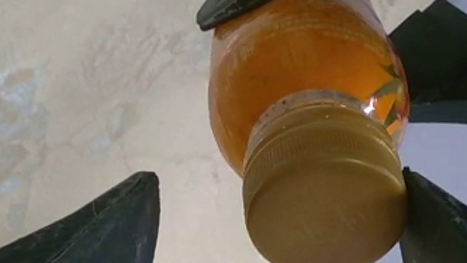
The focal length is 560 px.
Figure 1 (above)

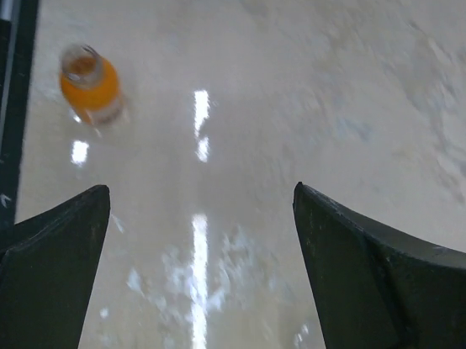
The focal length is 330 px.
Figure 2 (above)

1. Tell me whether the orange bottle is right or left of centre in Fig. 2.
Left.
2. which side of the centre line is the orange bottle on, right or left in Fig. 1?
Right.
